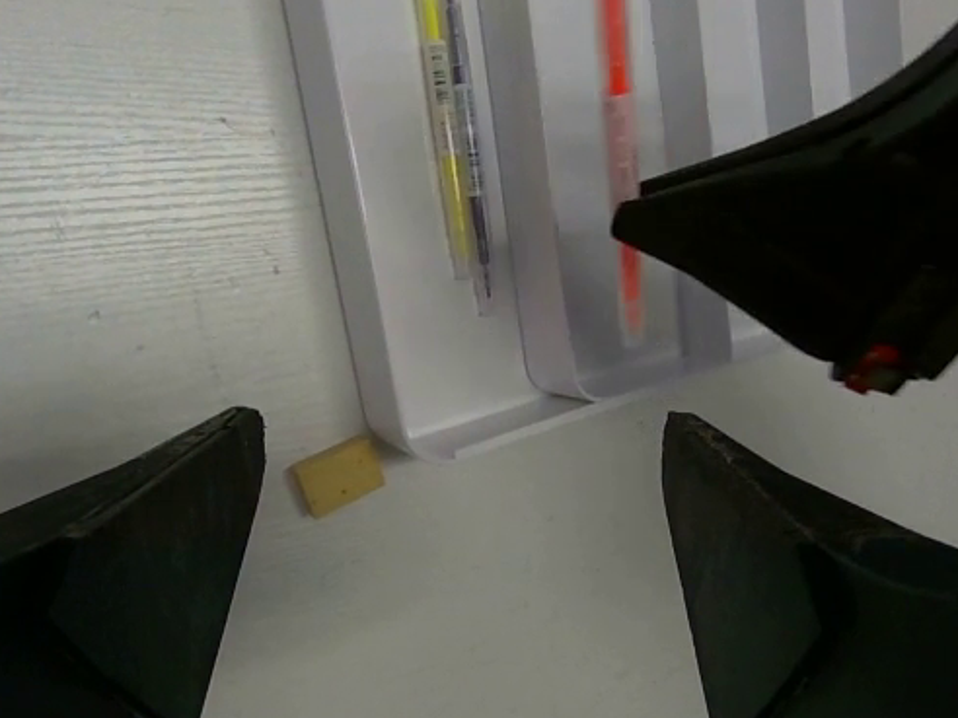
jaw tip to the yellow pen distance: 9 inches.
